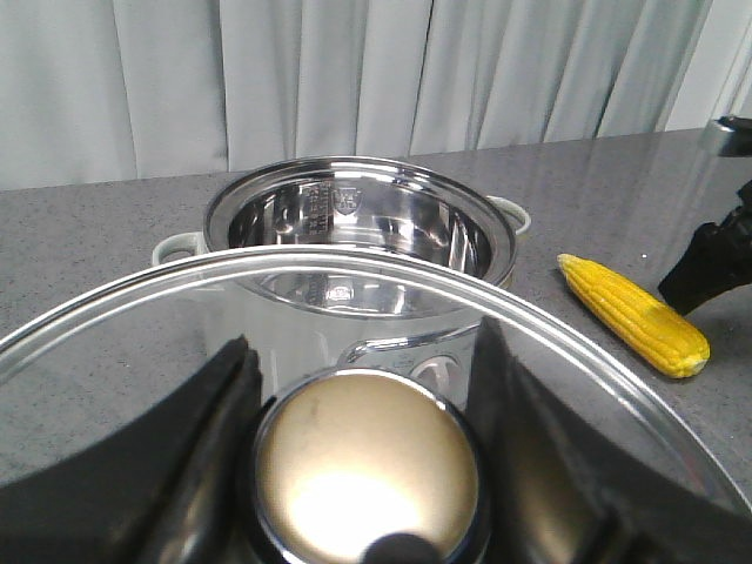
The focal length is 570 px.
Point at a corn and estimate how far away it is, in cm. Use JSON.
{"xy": [649, 326], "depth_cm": 52.2}
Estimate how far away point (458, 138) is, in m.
0.937
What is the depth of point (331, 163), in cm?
52.6
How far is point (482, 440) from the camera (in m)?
0.105
